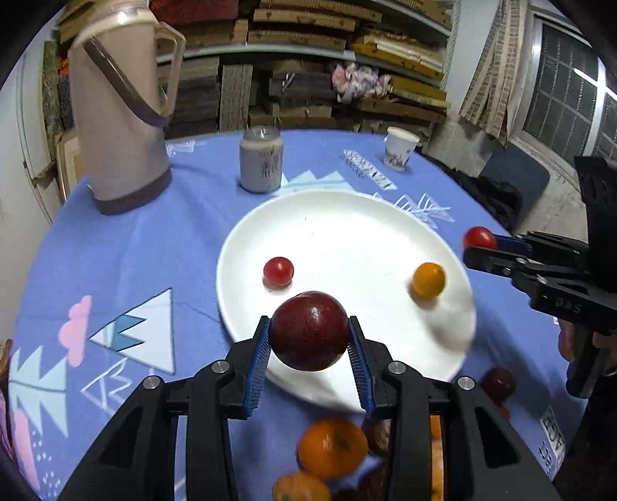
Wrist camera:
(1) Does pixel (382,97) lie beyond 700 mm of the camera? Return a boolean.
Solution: true
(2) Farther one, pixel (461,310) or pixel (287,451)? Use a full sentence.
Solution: Of pixel (461,310) and pixel (287,451), the more remote from the camera is pixel (461,310).
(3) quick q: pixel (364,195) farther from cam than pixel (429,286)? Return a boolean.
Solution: true
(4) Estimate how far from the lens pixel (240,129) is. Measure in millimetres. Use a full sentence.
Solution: The estimated depth of pixel (240,129) from the camera is 1150 mm.
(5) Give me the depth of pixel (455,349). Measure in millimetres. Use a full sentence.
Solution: The z-distance from the camera to pixel (455,349) is 172 mm.
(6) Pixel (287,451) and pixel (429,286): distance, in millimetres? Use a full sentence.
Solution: distance from pixel (287,451) to pixel (429,286) is roughly 193 mm
